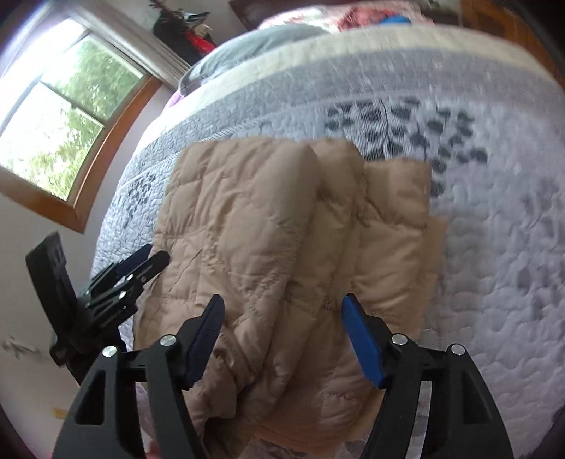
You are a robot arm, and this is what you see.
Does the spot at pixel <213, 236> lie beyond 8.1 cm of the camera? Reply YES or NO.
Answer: YES
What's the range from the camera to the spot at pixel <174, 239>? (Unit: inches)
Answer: 7.4 in from the camera.
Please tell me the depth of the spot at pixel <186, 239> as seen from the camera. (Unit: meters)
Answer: It's about 0.177 m away.
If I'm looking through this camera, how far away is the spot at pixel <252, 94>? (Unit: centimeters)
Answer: It's about 33.7 cm away.
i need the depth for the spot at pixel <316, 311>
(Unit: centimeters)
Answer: The camera is 12.3 cm from the spot at pixel <316, 311>.
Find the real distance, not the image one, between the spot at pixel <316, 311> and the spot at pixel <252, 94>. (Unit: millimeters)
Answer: Around 388 mm, point to point.
